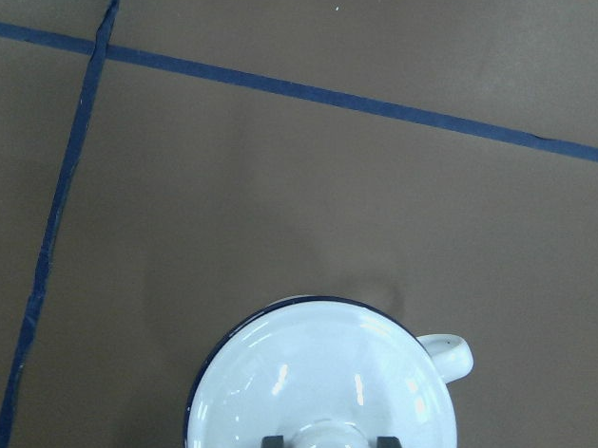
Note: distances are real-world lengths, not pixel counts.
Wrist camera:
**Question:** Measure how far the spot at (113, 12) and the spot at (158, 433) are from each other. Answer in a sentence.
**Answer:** The real-world distance between the spot at (113, 12) and the spot at (158, 433) is approximately 271 millimetres.

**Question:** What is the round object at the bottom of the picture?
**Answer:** It looks like a white enamel mug with a dark rim and a handle on its right side.

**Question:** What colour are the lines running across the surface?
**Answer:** The lines are dark blue.

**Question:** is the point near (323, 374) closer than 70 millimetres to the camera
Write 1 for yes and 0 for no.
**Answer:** 0

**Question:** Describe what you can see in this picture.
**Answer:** A round white mug-like object with a handle sits on a brownish-grey surface crossed by dark blue lines.

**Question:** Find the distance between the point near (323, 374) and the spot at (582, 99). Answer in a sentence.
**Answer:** The straight-line distance between the point near (323, 374) and the spot at (582, 99) is 265 millimetres.

